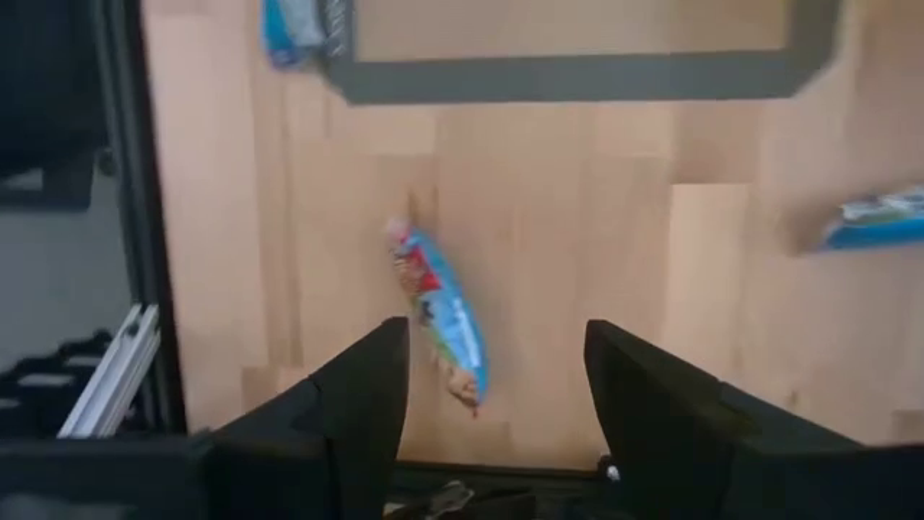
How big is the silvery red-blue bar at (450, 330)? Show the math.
True size ~ 13.8 cm
Endpoints: (402, 218), (482, 402)
Apparent size = sqrt((482 - 402)**2 + (402 - 218)**2) = 201 px
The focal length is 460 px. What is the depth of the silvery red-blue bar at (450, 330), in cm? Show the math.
Depth = focal length * true size / apparent size = 460 * 13.8 / 201 = 31.6 cm
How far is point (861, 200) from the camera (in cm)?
28.3
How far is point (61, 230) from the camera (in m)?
0.36
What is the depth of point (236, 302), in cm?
35.4
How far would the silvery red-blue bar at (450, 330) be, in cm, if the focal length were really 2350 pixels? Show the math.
Depth = focal length * true size / apparent size = 2350 * 13.8 / 201 = 161.3 cm
